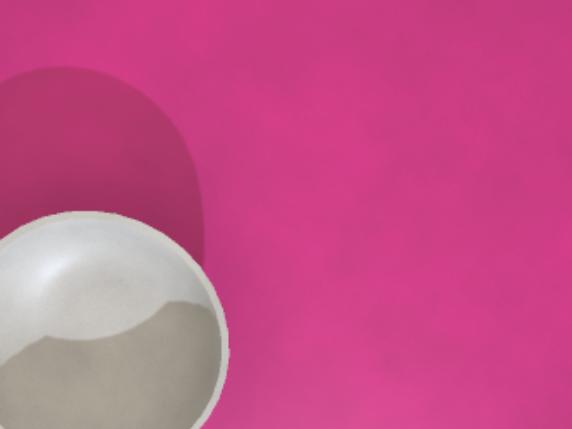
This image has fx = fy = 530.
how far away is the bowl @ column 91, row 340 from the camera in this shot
about 23.9 cm
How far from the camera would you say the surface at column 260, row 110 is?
about 24.1 cm
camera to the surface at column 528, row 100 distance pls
about 25.0 cm
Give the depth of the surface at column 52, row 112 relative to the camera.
about 23.4 cm
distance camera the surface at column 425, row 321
about 25.5 cm
